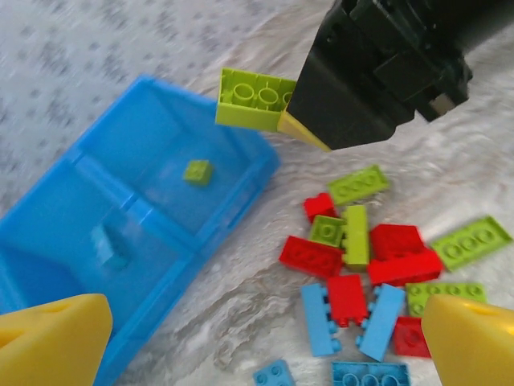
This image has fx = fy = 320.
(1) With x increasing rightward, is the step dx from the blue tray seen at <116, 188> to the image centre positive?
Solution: Yes.
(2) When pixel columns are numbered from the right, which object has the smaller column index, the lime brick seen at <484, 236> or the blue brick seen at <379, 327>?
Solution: The lime brick.
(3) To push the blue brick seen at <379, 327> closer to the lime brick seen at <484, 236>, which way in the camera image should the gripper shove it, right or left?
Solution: Right.
